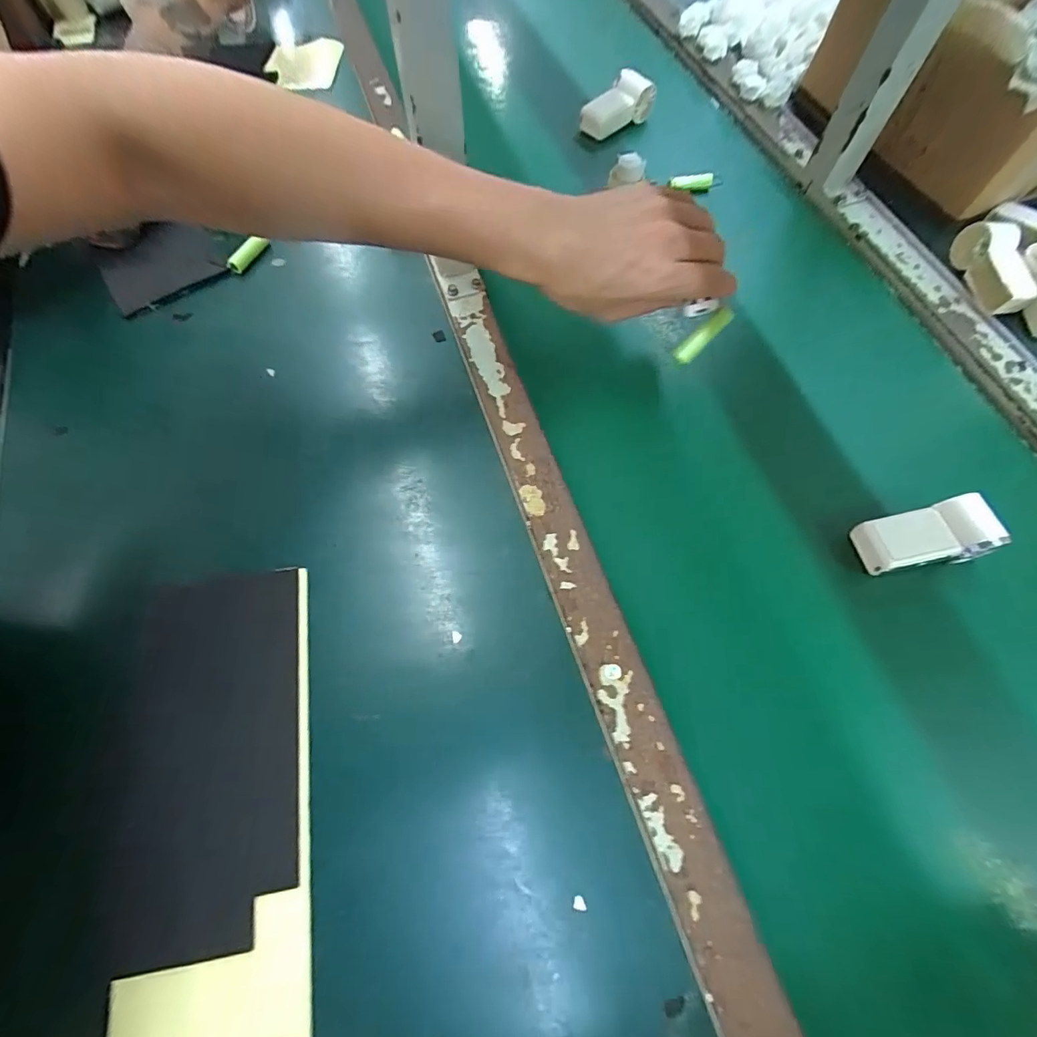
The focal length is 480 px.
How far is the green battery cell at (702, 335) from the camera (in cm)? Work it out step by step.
Endpoints: (675, 361), (731, 310)
Real size: about 6.1 cm
Size in pixels = sqrt((731 - 675)^2 + (361 - 310)^2) = 76 px
Distance = focal length * real size / size in pixels = 480 * 6.1 / 76 = 38.5 cm
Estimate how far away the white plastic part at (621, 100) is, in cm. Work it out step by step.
Endpoints: (588, 138), (649, 79)
Real size: about 10.3 cm
Size in pixels = sqrt((649 - 588)^2 + (138 - 79)^2) = 85 px
Distance = focal length * real size / size in pixels = 480 * 10.3 / 85 = 58.2 cm
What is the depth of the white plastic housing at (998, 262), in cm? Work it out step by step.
Endpoints: (993, 221), (993, 316)
Real size: about 9.0 cm
Size in pixels = 316 - 221 = 95 px
Distance = focal length * real size / size in pixels = 480 * 9.0 / 95 = 45.5 cm
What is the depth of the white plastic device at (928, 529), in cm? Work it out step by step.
Endpoints: (858, 559), (999, 520)
Real size: about 10.9 cm
Size in pixels = sqrt((999 - 858)^2 + (559 - 520)^2) = 146 px
Distance = focal length * real size / size in pixels = 480 * 10.9 / 146 = 35.8 cm
